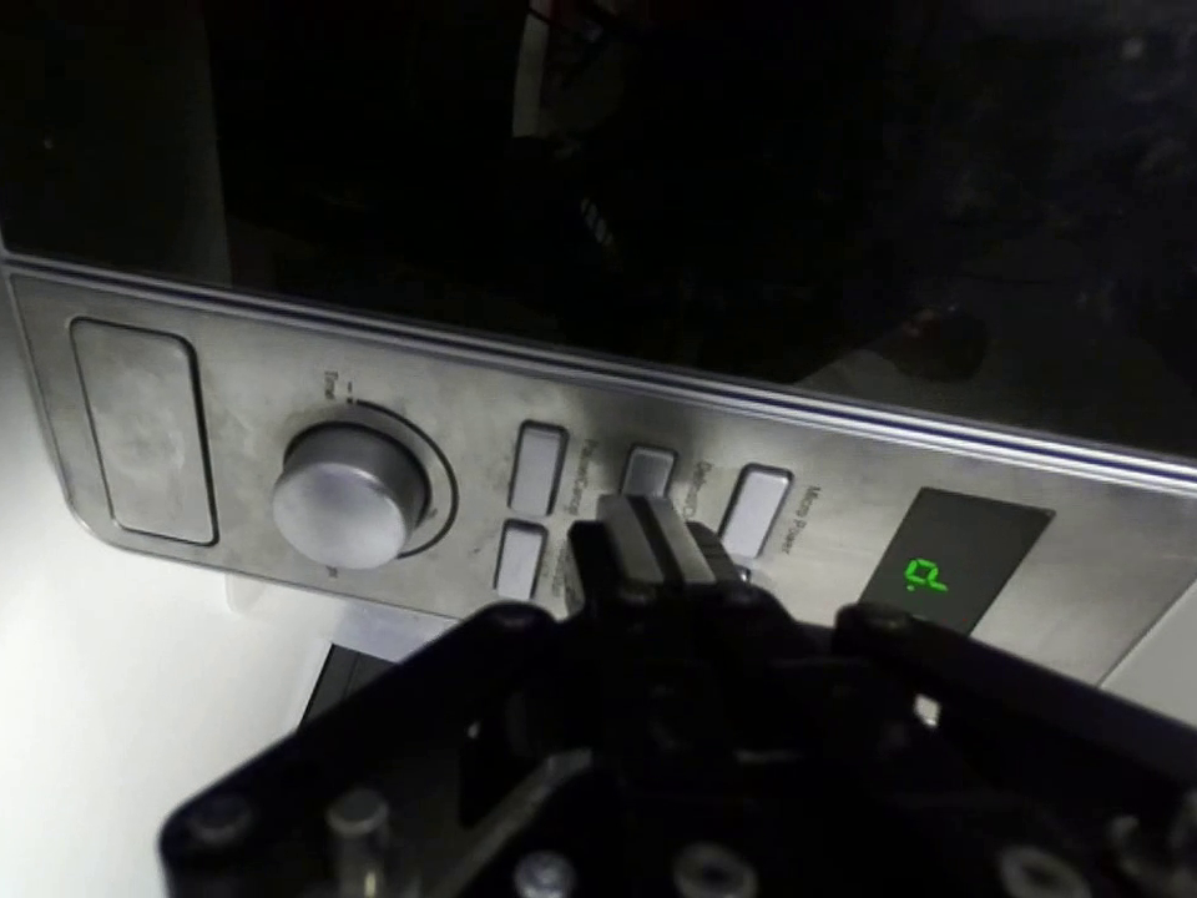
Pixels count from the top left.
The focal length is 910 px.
If the photo were read like a map with north at the top, which of the display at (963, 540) or the large rectangular button at (137, 363) would be further north? The large rectangular button
An arrow in the image starts at the large rectangular button at (137, 363) and ends at the display. Ignoring vertical movement, which way does it point, left or right? Right
With y measured downward from the top of the image, whose center has the lower y number, the display or the large rectangular button at (137, 363)? The large rectangular button
In which direction, leftward or rightward from the camera, would a sideways sweep of the large rectangular button at (137, 363) bring it into contact with the display? Rightward
If the robot was trying to centre the round knob, did its aim overshoot to the right? Yes
